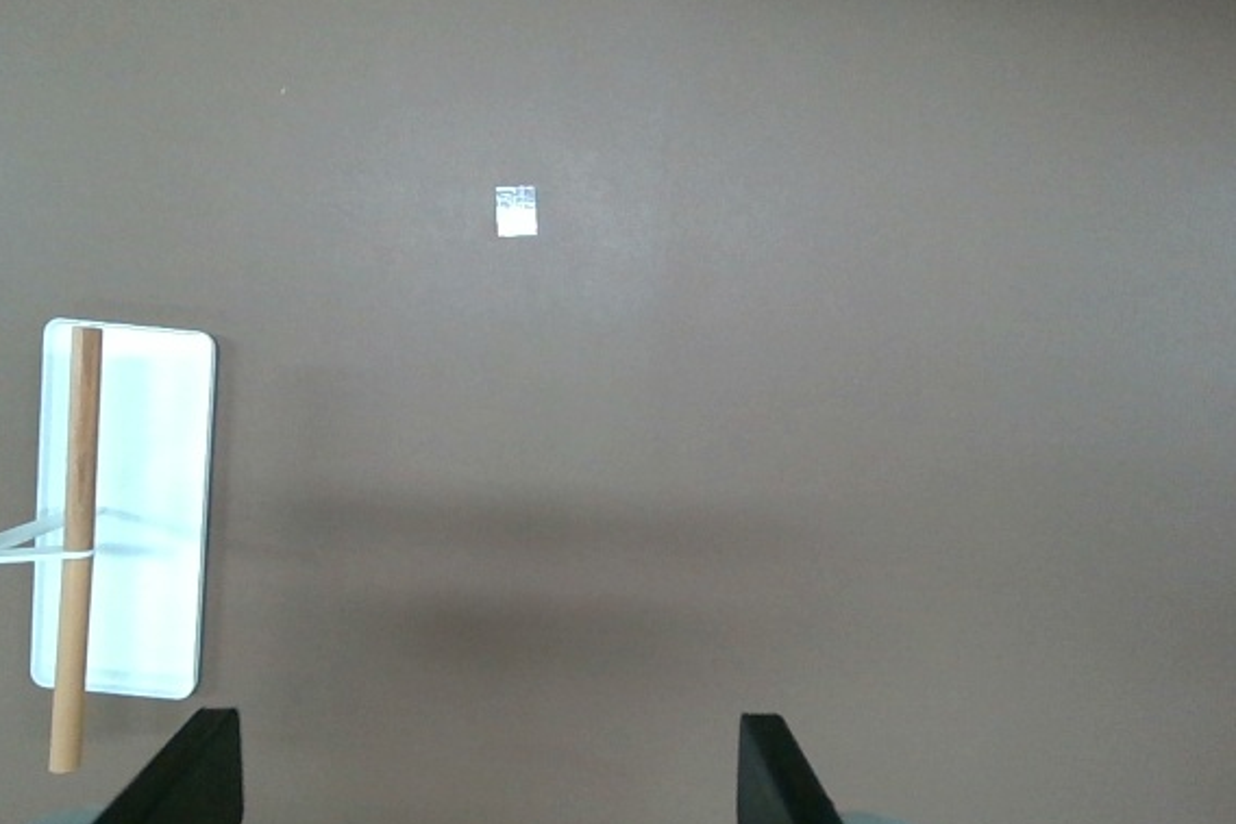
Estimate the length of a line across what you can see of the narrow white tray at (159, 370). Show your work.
True span ≈ 23.9 cm
Edges: (113, 692), (131, 328)
Apparent span = √((131 - 113)² + (692 - 328)²) = 364 px
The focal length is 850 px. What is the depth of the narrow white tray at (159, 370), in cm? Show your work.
Distance = focal length · true span / apparent span = 850 · 23.9 / 364 = 55.8 cm
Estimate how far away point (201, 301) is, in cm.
53.6
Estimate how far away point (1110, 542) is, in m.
0.55
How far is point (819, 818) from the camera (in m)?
0.12
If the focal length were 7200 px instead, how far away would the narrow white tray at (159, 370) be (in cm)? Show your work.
Distance = focal length · true span / apparent span = 7200 · 23.9 / 364 = 472.7 cm
